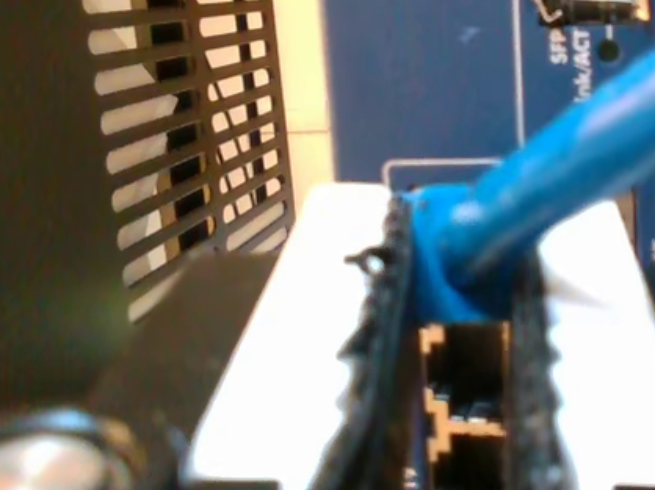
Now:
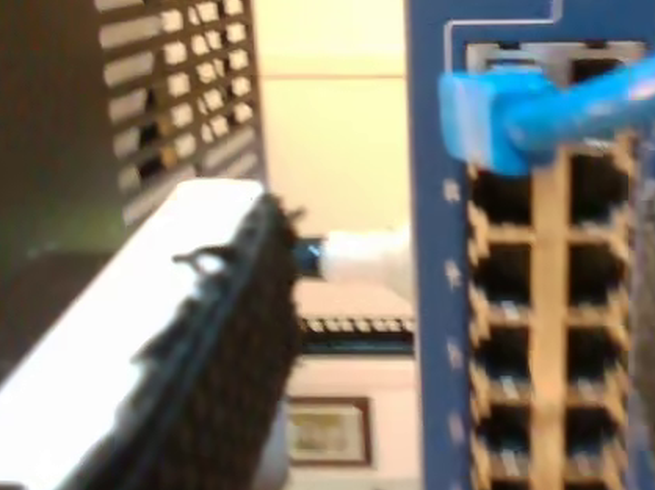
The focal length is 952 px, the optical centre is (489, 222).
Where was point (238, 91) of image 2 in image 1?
[267, 165]
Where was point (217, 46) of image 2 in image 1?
[240, 120]
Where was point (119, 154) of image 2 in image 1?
[123, 245]
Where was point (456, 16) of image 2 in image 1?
[398, 155]
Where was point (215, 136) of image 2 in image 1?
[238, 215]
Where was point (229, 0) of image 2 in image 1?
[256, 72]
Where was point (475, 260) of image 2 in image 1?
[434, 452]
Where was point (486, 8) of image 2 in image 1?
[434, 145]
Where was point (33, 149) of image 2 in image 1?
[20, 250]
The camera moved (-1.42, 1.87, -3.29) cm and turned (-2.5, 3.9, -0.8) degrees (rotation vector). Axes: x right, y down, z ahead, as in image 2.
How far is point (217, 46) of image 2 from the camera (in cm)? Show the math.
Same point in image 1: (240, 120)
Lens distortion: small
With the camera's turn undone = (240, 120) rotated by (2.5, -3.9, 0.8) degrees = (170, 71)
Shift in x = 170 - 217 = -47 px
Pixels from centre = 170 - 489 = -319 px
Depth = (focal length × move right - pixels from centre × move ahead) / shift = (952 × (-1.42) - (-319) × (-3.29)) / (-47) = (-1351.84 - 1049.51) / (-47) = -2401.35 / (-47) = 51.1 cm
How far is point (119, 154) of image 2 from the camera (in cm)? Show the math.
Same point in image 1: (123, 245)
Lens distortion: small
With the camera's turn undone = (123, 245) rotated by (2.5, -3.9, 0.8) degrees = (46, 198)
Shift in x = 46 - 119 = -73 px
Pixels from centre = 46 - 489 = -443 px
Depth = (focal length × move right - pixels from centre × move ahead) / shift = (952 × (-1.42) - (-443) × (-3.29)) / (-73) = (-1351.84 - 1457.47) / (-73) = -2809.31 / (-73) = 38.5 cm
